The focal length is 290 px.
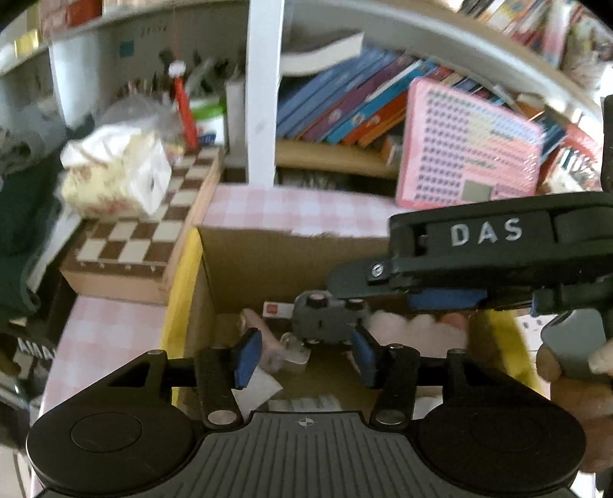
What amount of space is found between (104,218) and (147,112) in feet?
0.65

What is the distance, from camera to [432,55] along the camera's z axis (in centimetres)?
46.0

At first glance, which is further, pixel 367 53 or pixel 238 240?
pixel 367 53

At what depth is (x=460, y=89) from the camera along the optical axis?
14.78 inches

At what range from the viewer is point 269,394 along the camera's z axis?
0.685 ft

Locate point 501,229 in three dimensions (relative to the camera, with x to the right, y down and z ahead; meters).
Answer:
(0.050, -0.009, 0.062)

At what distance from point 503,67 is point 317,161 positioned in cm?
53.9

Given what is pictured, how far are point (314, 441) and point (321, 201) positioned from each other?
0.39m

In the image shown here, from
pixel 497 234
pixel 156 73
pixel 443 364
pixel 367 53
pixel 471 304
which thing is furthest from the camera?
pixel 156 73

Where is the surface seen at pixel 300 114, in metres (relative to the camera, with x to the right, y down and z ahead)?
(-0.012, -0.249, 0.432)

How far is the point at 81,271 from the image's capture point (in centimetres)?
23.7

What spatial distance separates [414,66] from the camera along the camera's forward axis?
358 millimetres

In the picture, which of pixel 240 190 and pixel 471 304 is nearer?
pixel 471 304

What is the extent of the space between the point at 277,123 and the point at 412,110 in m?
0.22

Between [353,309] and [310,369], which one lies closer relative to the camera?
[353,309]

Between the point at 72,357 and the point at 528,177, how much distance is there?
0.76 m

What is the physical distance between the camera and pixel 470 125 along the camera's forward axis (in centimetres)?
38.0

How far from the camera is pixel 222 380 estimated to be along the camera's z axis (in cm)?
7.6

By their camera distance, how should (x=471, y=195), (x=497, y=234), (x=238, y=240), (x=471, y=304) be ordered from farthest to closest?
(x=471, y=195)
(x=238, y=240)
(x=471, y=304)
(x=497, y=234)

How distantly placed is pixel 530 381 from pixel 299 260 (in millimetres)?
198

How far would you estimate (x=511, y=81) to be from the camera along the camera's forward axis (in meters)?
0.46

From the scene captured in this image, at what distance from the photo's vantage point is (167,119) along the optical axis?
364 millimetres

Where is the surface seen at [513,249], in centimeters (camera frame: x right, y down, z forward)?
(5.2, -0.4, 6.0)
